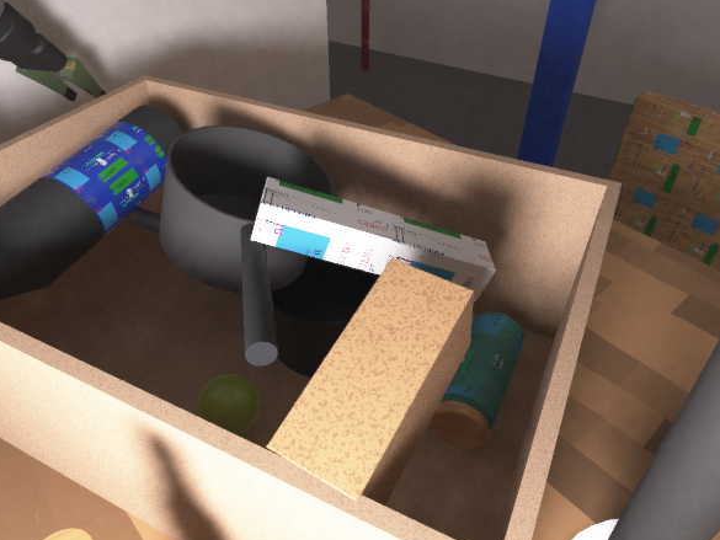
estimated depth of the point at x=217, y=393 (centimetres) ... 53
more remote of the box near x=379, y=384 and the jar near x=479, y=381 ... jar
more remote of the point at x=533, y=365 and the pot near x=216, y=235 ... point at x=533, y=365
the point at x=419, y=511 depth (from camera) (centimetres) ... 50
the point at x=657, y=533/the point at x=104, y=501 closer to camera ... point at x=657, y=533
